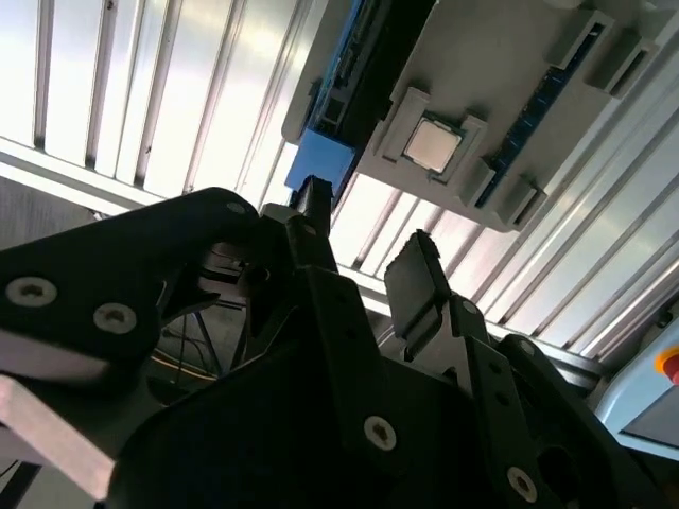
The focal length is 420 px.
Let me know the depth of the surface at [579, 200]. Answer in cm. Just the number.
34.7
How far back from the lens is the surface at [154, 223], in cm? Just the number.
8.9
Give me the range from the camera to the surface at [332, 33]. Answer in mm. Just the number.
280
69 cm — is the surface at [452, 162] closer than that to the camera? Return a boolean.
true
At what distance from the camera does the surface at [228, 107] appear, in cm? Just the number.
31.5
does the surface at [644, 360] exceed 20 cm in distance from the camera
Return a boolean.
true
